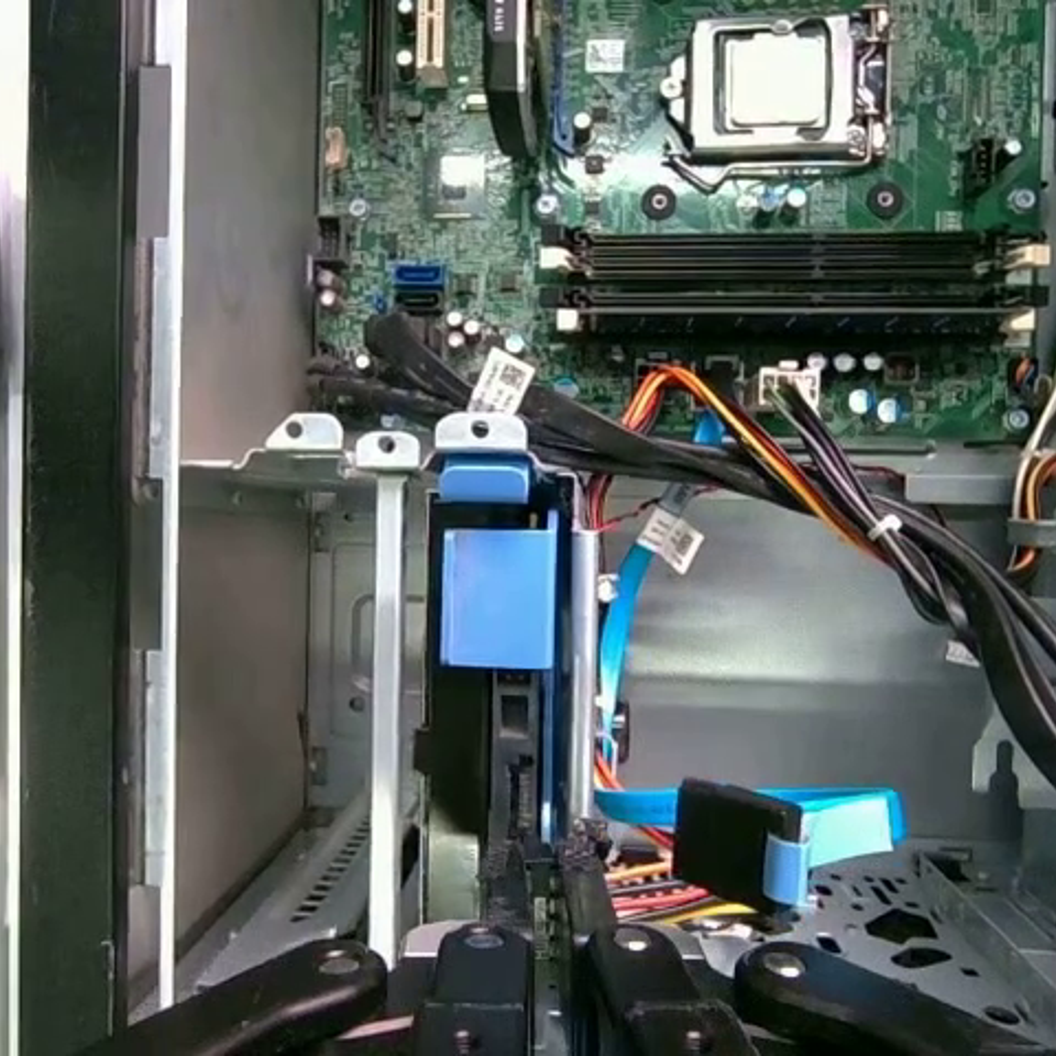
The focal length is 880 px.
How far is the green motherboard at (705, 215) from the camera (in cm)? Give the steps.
Actual size: about 24.3 cm
Edge pixels: (322, 210), (1039, 221)
Size in the image = sqrt((1039 - 322)^2 + (221 - 210)^2) = 717 px
Distance from the camera = focal length * actual size / size in the image = 880 * 24.3 / 717 = 29.8 cm
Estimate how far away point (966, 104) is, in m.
0.288
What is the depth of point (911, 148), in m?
0.290
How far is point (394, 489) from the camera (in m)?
0.171
